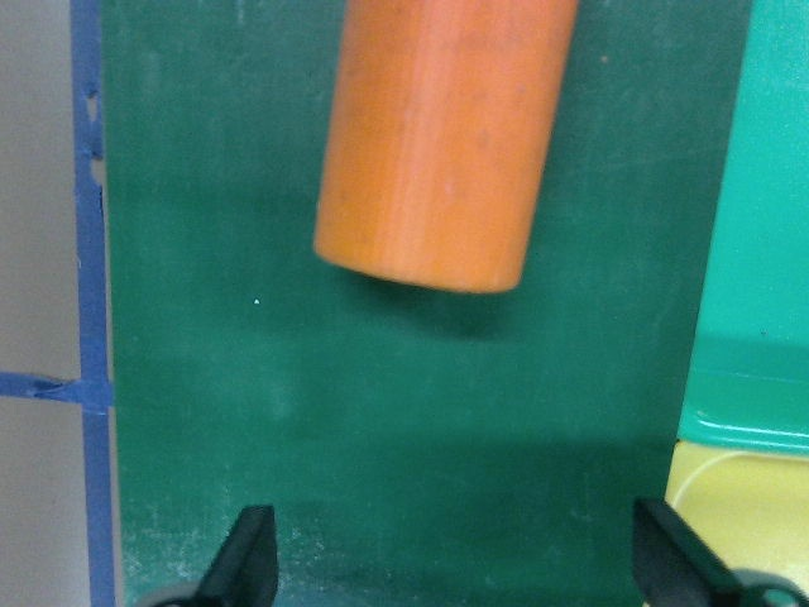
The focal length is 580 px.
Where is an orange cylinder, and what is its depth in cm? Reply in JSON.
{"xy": [448, 89], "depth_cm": 11.2}
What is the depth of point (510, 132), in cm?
11.6
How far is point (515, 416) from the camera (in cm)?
15.7
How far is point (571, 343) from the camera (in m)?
0.153
